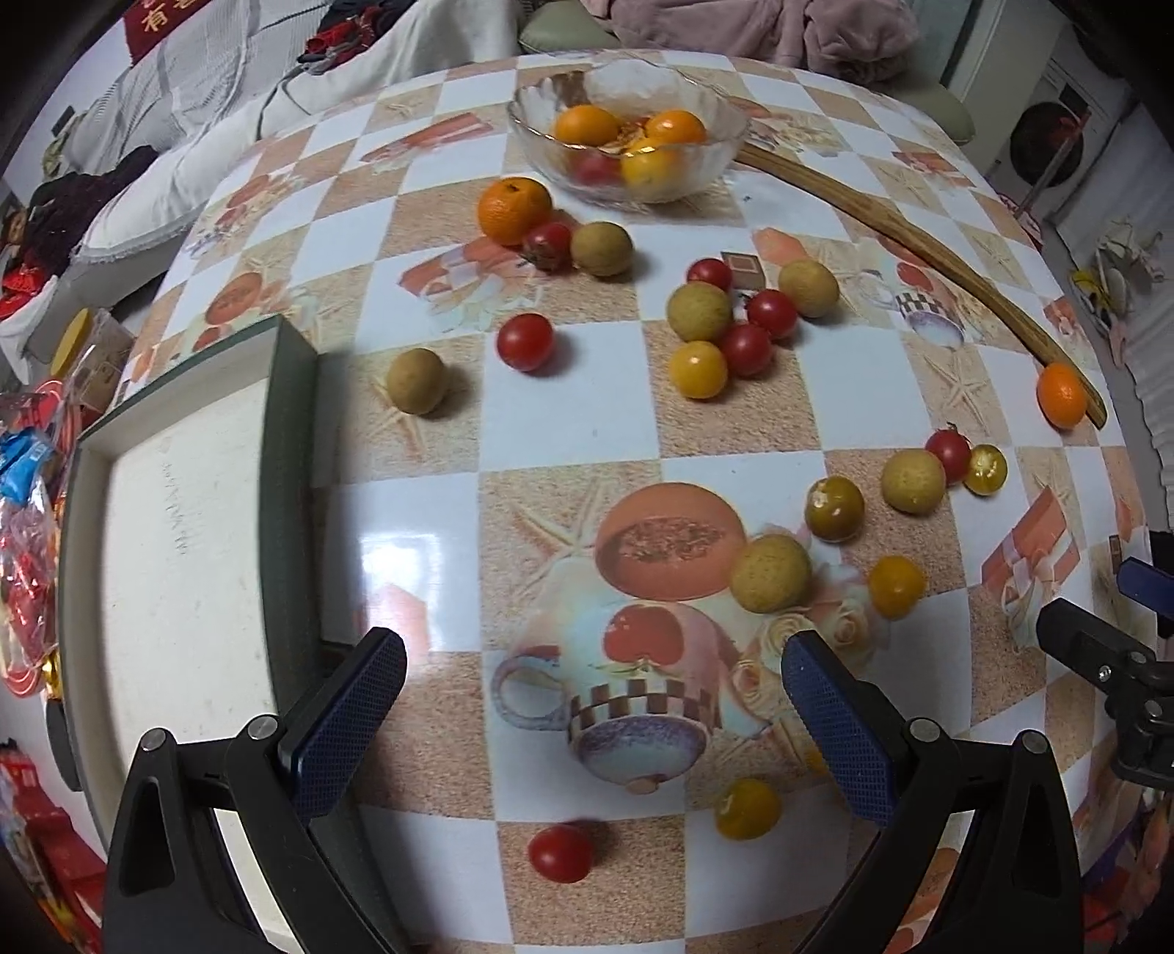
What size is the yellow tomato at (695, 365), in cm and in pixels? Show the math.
Actual size ≈ 2.2 cm
Endpoints: (688, 342), (707, 399)
Apparent size = √((707 - 688)² + (399 - 342)²) = 60 px
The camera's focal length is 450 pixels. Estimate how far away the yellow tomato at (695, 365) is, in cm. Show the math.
Distance from the camera = focal length × actual size / apparent size = 450 × 2.2 / 60 = 16.5 cm
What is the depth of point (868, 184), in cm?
21.4
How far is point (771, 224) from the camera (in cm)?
19.6
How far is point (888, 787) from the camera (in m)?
0.05
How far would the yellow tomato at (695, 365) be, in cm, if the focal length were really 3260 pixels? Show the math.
Distance from the camera = focal length × actual size / apparent size = 3260 × 2.2 / 60 = 119.5 cm
